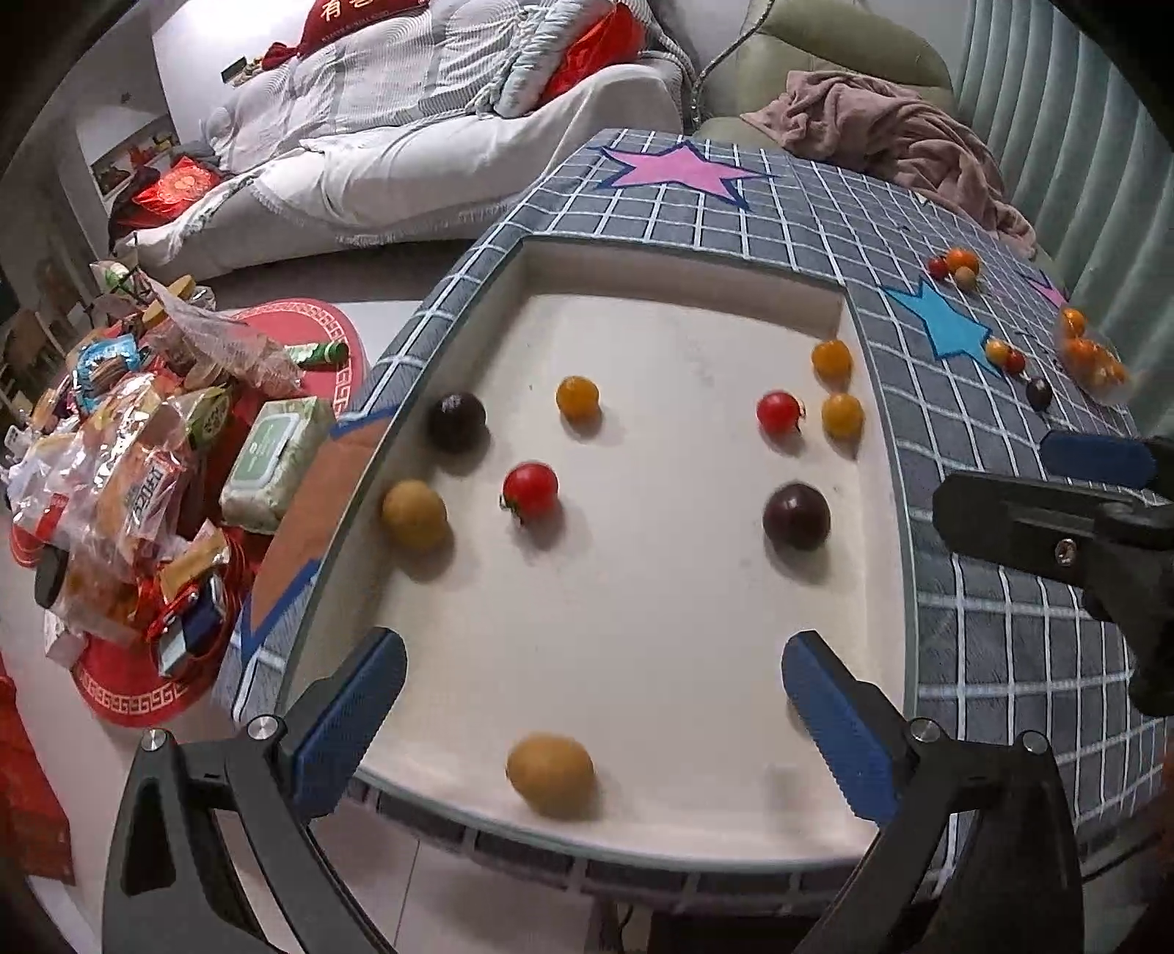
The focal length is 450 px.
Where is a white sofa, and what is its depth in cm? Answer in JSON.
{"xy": [412, 161], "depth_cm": 84.4}
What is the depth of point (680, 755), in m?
0.137
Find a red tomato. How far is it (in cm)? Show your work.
Location: (529, 489)
Edges: (500, 494), (558, 494)
Apparent size = 558 - 500 = 58 px
Actual size ≈ 2.2 cm
Distance = focal length × actual size / apparent size = 450 × 2.2 / 58 = 17.1 cm
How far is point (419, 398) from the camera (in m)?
0.186
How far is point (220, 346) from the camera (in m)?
0.412
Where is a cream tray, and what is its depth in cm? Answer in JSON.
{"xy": [660, 587], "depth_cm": 16.9}
